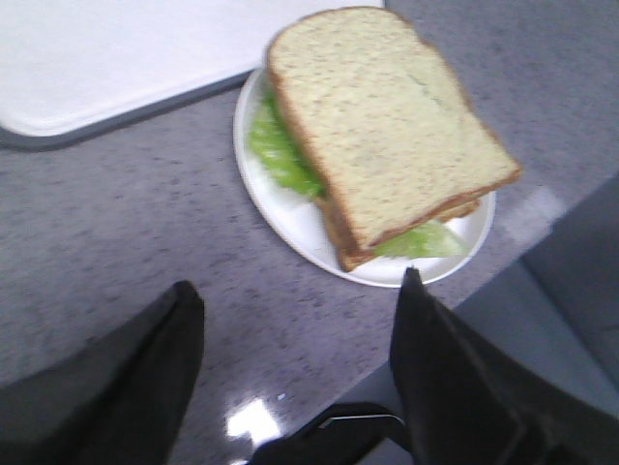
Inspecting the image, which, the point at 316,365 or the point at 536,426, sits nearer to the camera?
the point at 536,426

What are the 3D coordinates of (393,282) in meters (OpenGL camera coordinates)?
(0.051, -0.044, -0.293)

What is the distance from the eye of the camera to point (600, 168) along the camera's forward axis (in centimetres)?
40.7

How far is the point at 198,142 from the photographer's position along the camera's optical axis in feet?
0.987

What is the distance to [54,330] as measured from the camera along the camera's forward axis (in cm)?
24.0

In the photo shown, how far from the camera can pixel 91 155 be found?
27.7cm

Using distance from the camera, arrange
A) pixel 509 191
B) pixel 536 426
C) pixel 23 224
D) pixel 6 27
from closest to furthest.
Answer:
pixel 536 426
pixel 23 224
pixel 6 27
pixel 509 191

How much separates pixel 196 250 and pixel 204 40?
0.478ft

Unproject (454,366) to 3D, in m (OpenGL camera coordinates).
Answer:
(0.027, -0.029, -0.089)

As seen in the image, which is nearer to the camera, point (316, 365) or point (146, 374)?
point (146, 374)

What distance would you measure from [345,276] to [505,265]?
133mm

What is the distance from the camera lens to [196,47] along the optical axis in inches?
12.52

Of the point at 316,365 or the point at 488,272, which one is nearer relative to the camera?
the point at 316,365

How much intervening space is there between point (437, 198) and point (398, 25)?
114mm

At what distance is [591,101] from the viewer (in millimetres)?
437

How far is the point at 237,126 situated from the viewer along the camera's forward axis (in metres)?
0.290

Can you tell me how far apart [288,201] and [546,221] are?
20.7cm

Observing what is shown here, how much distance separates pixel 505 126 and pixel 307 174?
20.0 cm

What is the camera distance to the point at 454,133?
0.903 ft

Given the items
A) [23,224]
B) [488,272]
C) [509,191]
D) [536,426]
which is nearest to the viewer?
[536,426]

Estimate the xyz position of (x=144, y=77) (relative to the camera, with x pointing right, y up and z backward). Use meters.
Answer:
(-0.103, 0.083, -0.298)

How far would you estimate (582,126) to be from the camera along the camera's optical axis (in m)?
0.420
